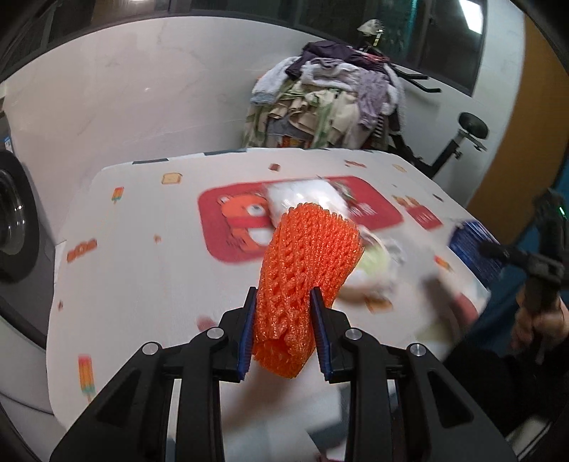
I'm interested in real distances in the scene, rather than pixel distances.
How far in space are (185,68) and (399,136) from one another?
123.4cm

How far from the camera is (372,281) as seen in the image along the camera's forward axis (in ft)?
0.761

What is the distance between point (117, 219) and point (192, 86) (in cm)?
87.2

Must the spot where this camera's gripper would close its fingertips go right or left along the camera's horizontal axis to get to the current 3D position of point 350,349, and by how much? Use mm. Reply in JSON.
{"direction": "right", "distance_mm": 25}

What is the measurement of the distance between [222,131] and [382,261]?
43.55 inches

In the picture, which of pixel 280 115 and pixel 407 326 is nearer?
pixel 407 326

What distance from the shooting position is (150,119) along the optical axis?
0.773 m

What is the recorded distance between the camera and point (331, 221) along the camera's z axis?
0.174 meters

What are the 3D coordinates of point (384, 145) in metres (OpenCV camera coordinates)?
(0.517, -0.460, 0.956)

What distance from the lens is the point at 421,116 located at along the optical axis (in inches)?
44.67

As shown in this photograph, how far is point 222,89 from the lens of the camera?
894 mm

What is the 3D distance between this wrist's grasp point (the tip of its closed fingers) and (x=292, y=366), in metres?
0.045

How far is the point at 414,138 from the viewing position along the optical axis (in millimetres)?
1237

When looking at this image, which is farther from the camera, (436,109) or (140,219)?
(436,109)

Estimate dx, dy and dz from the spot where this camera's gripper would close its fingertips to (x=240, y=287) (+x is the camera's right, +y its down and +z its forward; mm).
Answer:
(-48, 24, 114)

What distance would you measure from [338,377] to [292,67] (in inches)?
43.76

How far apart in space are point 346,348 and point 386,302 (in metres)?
0.221

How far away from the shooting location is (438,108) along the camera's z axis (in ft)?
3.294

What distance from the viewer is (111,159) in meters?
0.751

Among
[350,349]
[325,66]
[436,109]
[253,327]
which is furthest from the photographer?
[436,109]

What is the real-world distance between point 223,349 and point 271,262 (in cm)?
7.4

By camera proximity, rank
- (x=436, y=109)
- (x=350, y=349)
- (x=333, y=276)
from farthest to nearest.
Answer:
1. (x=436, y=109)
2. (x=333, y=276)
3. (x=350, y=349)

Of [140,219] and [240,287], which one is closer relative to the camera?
[240,287]

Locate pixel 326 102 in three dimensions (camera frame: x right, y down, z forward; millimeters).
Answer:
(179, -543, 757)

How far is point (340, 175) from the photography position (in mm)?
487

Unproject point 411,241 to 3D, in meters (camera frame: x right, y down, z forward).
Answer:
(0.236, 0.010, 0.353)

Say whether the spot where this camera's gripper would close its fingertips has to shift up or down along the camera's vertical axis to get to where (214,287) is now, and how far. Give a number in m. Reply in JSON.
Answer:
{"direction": "down", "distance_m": 0.024}
